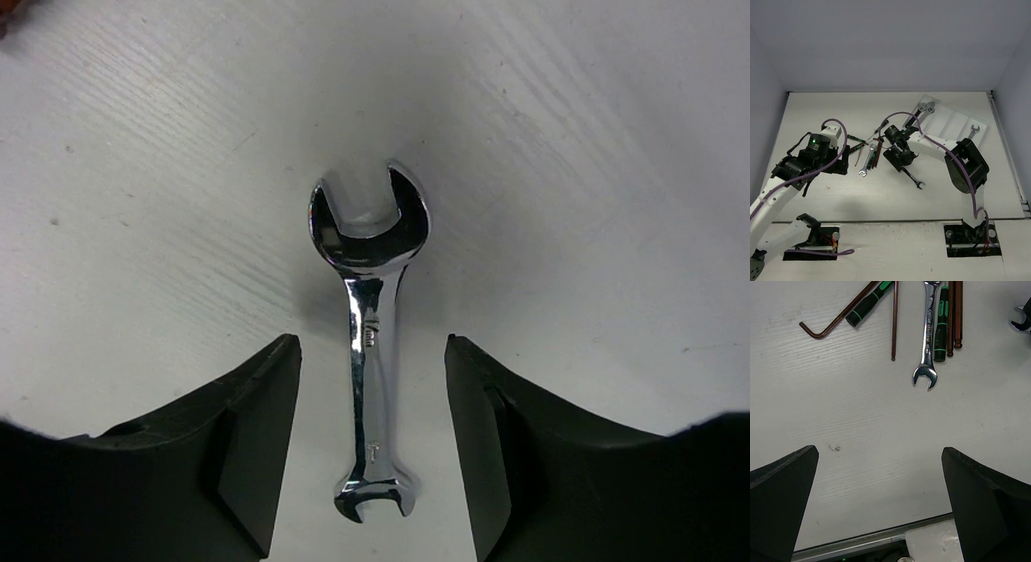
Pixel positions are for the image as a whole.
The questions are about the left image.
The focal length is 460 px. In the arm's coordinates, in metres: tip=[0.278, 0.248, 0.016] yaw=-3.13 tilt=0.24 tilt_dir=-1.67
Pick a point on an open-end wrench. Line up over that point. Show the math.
Open-end wrench: at (367, 340)
Spot straight below the gripper: (371, 328)
Gap right in the picture ≈ -0.001 m
Gap up in the picture ≈ -0.006 m
Picture right, in the arm's axes = (cos(yaw), sin(yaw)) = (cos(-3.13), sin(-3.13)) = (-1.000, -0.012)
Picture up, in the arm's axes = (-sin(yaw), cos(yaw)) = (0.012, -1.000)
Move = gap right × picture right + gap up × picture up = -0.001 × (-1.000, -0.012) + (-0.006) × (0.012, -1.000) = (0.001, 0.006) m
New position = tip + move = (0.278, 0.248) + (0.001, 0.006) = (0.279, 0.254) m
Length of the move = √(0.001² + 0.006²) = 0.006 m
Lined up already (within 0.02 m)? 0.006 < 0.02, so yes
